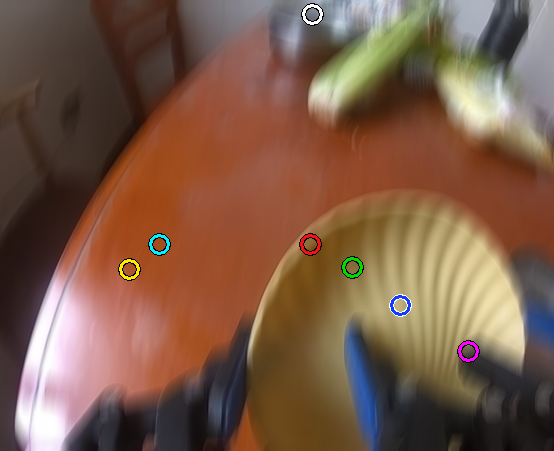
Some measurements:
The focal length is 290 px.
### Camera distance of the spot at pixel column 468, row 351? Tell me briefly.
Roughly 9.8cm from the viewpoint.

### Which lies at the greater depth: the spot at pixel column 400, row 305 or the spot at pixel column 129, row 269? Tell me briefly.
The spot at pixel column 129, row 269 is farther.

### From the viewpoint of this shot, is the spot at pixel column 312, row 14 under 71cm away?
Yes.

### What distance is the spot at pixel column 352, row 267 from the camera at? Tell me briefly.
That's 13.0cm.

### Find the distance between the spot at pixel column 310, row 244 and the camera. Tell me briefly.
Somewhere near 11.9cm.

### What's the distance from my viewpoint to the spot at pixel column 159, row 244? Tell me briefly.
Depth: 18.8cm.

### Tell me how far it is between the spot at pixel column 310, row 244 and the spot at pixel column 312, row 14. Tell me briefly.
About 47.5cm.

